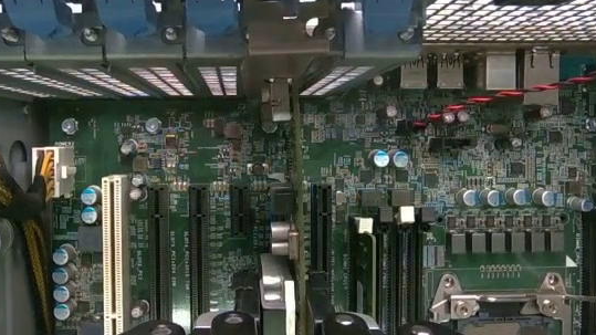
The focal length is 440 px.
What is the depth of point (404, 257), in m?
0.222
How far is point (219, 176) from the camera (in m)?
0.221
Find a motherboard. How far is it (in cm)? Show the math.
Position in the image: (442, 207)
Edges: (52, 213), (582, 234)
Size in the image = sqrt((582 - 52)^2 + (234 - 213)^2) = 530 px
True size ≈ 27.5 cm
Distance = focal length * true size / size in the image = 440 * 27.5 / 530 = 22.8 cm
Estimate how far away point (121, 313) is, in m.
0.208
